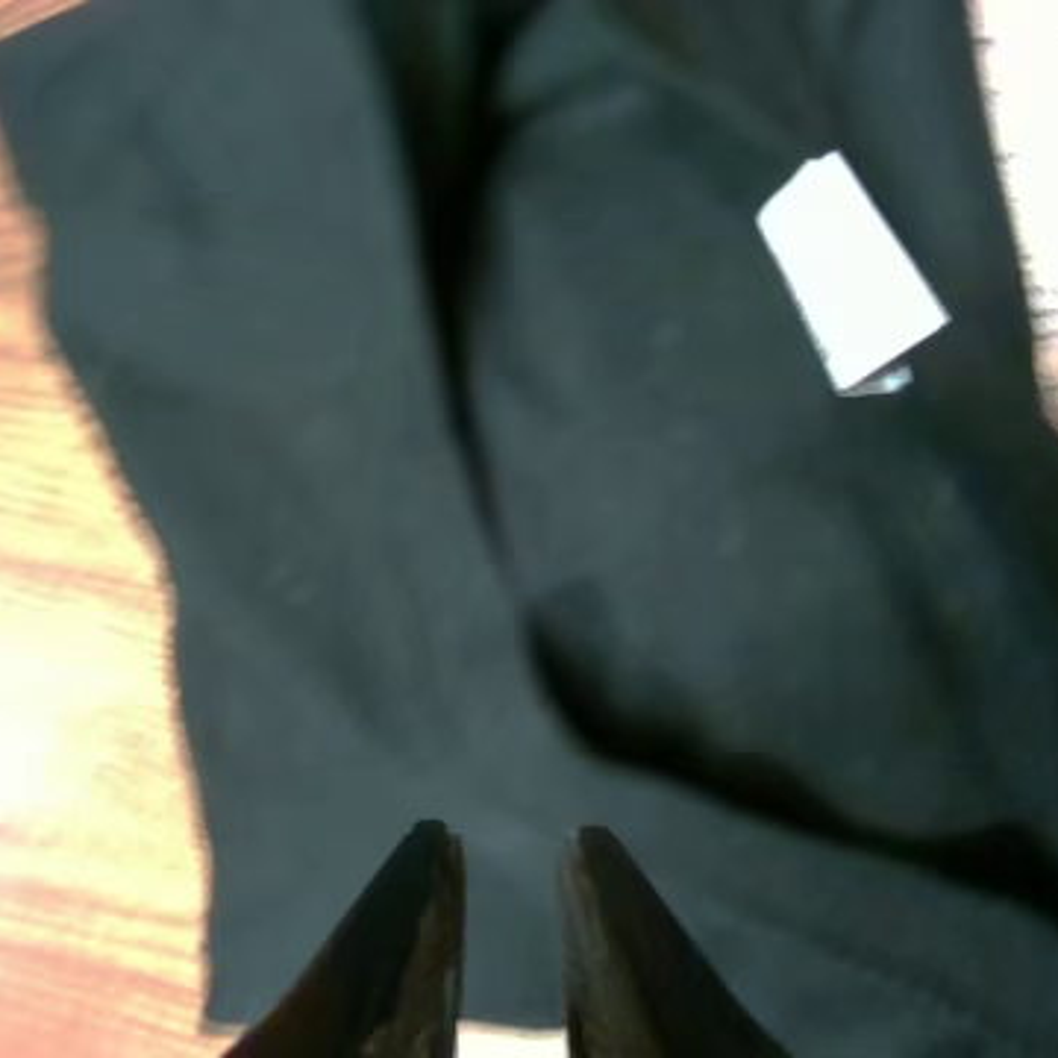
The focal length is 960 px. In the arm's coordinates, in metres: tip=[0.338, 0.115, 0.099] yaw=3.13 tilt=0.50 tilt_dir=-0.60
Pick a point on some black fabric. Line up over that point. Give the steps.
Black fabric: pixel (721, 612)
Where the gripper would land: (722, 628)
Gap right in the image: about 0.000 m
Gap up in the image: about 0.003 m
Image right, in the arm's axes = (cos(yaw), sin(yaw)) = (cos(3.13), sin(3.13)) = (-1.000, 0.012)
Image up, in the arm's axes = (-sin(yaw), cos(yaw)) = (-0.012, -1.000)
Move = gap right * image right + gap up * image up = 0.000 * (-1.000, 0.012) + 0.003 * (-0.012, -1.000) = (0.000, -0.003) m
Target = tip + move = (0.338, 0.115) + (0.000, -0.003) = (0.338, 0.112) m
Distance to move = sqrt(0.000^2 + (-0.003)^2) = 0.003 m
Lined up already (within 0.02 m)? 0.003 < 0.02, so yes
